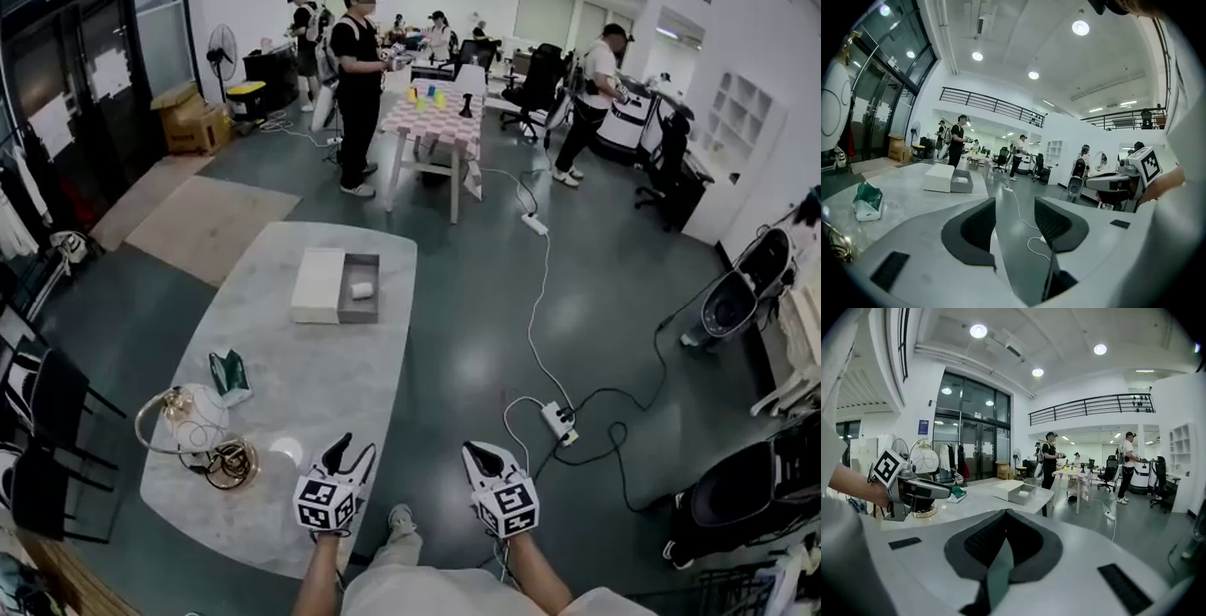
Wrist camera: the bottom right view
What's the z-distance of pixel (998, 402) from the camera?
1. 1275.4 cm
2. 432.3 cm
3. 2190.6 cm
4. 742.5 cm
2
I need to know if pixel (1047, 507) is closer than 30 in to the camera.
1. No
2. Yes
1
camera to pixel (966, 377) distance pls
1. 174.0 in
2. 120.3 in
2
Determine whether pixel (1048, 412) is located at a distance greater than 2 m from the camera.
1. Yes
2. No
1
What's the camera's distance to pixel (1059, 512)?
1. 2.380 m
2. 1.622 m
2
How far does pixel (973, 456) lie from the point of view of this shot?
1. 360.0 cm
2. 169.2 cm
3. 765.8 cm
1
